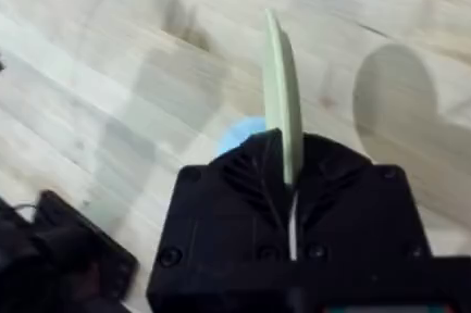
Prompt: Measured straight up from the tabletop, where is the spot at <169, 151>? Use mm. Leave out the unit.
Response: 0

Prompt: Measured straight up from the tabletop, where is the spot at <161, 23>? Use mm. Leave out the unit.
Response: 0

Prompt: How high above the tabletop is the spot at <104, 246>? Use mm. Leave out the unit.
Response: 15

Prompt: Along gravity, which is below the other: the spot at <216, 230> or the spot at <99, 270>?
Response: spot at <99, 270>

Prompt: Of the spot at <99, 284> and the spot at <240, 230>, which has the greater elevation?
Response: spot at <240, 230>

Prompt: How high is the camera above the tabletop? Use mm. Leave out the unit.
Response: 389

